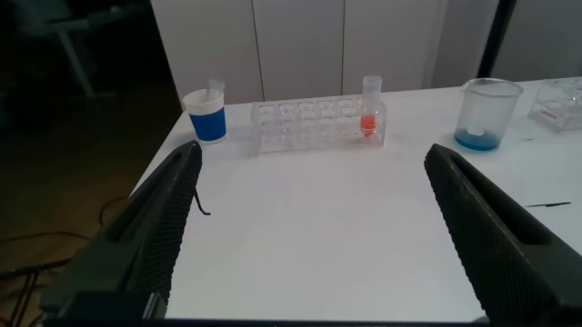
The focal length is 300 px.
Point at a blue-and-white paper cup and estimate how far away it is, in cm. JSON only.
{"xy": [205, 105], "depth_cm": 53.8}
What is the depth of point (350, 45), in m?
1.34
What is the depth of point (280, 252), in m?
0.37
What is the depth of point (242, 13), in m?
1.24
